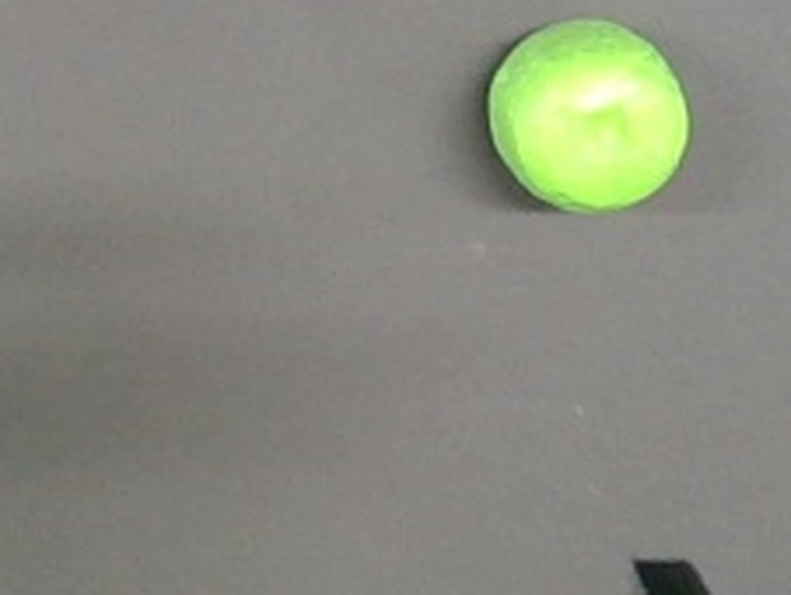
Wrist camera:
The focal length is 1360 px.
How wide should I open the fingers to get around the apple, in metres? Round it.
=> 0.07 metres
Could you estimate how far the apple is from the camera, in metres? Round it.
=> 0.50 metres
